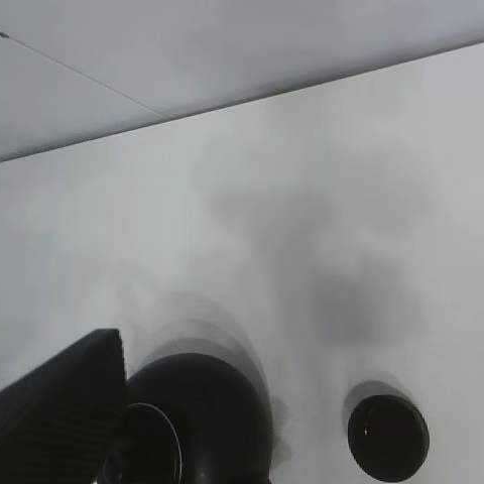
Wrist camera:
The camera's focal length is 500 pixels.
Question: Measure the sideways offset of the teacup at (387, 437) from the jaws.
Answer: right 60 millimeters

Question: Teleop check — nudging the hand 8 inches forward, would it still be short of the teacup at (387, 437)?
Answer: no

